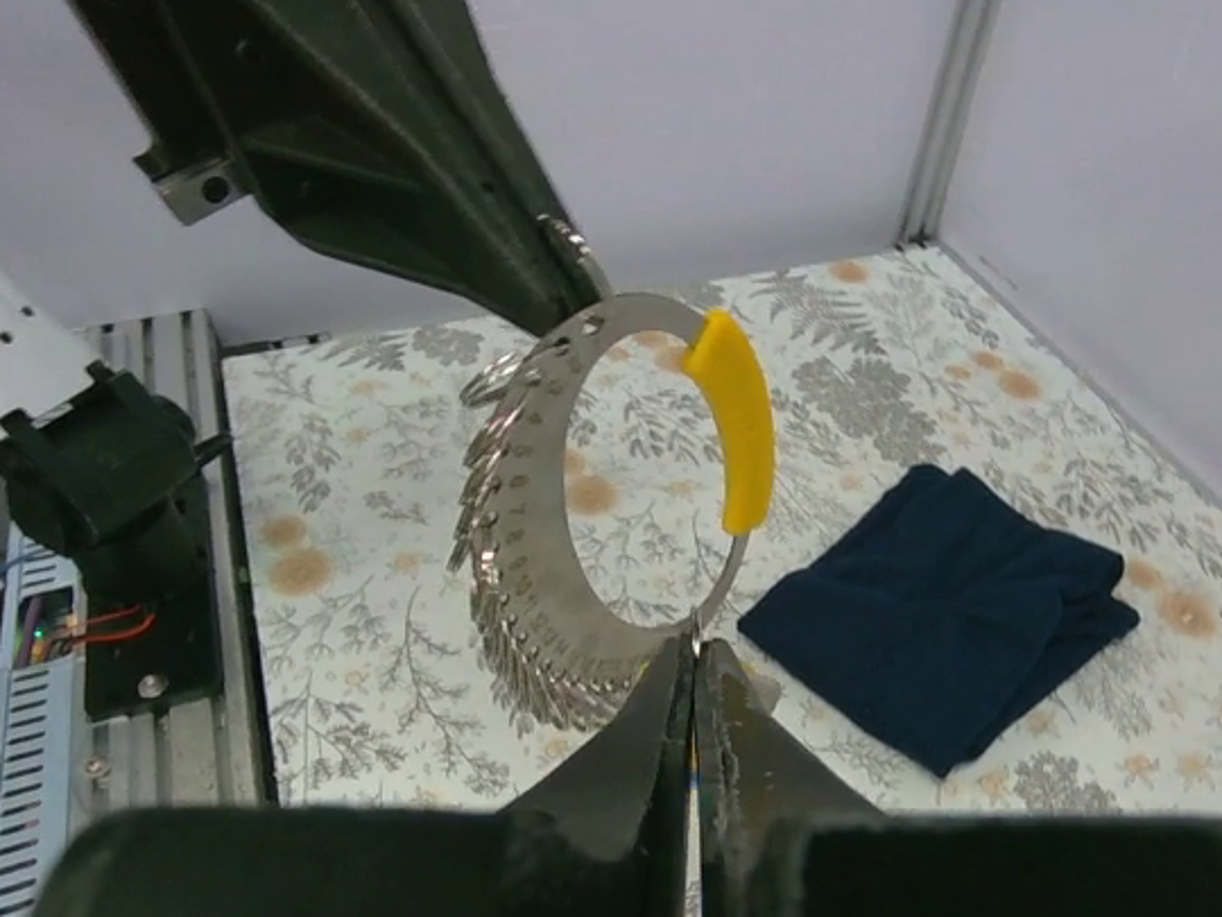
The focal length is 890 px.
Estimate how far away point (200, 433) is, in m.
0.649
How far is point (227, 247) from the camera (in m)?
0.723
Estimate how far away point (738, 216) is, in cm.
89.7
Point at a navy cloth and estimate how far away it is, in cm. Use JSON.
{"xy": [949, 614], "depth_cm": 55.0}
